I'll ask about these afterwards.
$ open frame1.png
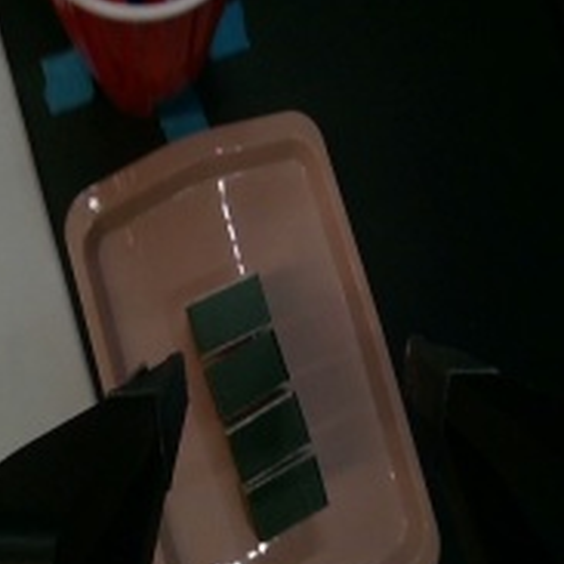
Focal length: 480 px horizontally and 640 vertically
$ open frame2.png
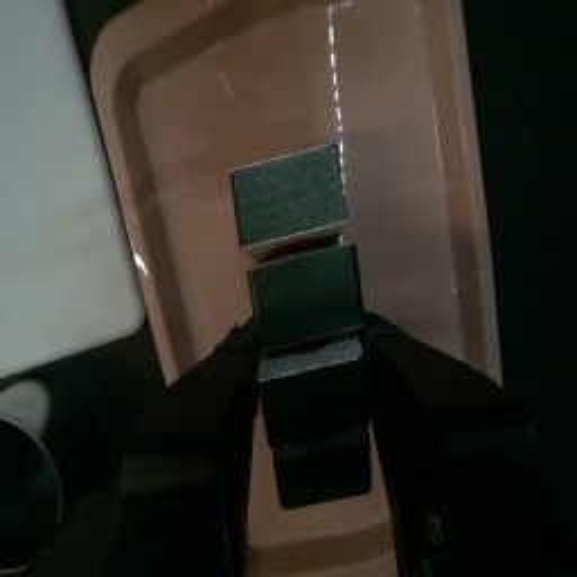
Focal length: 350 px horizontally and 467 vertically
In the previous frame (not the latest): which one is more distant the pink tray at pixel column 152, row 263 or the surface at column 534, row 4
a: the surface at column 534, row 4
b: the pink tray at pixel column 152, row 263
a
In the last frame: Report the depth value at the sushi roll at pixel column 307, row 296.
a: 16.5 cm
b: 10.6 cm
b
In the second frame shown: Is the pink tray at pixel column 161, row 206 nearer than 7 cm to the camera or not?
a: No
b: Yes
a
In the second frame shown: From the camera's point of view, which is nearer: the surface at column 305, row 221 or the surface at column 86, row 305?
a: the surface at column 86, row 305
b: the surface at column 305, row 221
b
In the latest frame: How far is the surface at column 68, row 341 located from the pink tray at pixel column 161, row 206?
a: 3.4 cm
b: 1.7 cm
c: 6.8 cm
c
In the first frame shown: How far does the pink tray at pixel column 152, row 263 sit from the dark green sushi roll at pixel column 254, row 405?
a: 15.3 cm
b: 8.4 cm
b
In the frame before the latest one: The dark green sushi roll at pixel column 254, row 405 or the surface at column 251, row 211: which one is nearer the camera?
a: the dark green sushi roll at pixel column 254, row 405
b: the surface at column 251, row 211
a
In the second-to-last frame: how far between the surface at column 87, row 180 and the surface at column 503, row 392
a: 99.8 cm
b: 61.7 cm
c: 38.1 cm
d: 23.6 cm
d
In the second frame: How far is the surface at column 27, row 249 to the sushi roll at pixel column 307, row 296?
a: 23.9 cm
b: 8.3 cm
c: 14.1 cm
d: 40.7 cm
c
